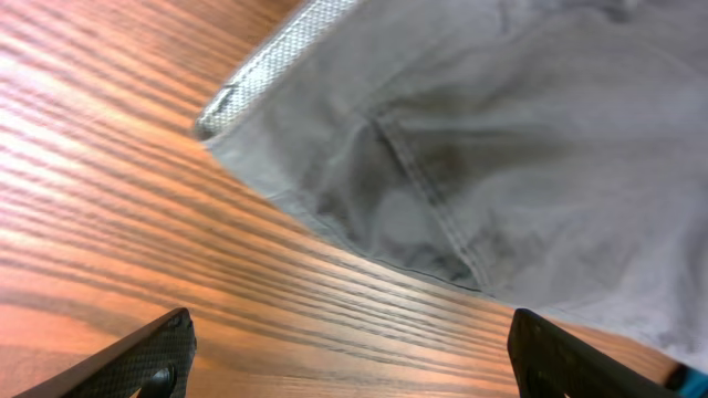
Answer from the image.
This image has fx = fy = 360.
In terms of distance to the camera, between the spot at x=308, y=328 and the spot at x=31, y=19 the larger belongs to the spot at x=308, y=328.
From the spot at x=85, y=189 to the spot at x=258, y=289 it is 3.4 inches.
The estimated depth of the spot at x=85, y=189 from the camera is 5.2 inches.
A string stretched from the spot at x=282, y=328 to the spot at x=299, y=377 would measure 2.0 inches.
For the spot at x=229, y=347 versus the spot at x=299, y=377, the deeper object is the spot at x=299, y=377.
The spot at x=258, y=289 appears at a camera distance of 7.1 inches.
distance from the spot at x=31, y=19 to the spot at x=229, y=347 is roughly 6.5 inches
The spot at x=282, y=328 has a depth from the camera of 7.9 inches.
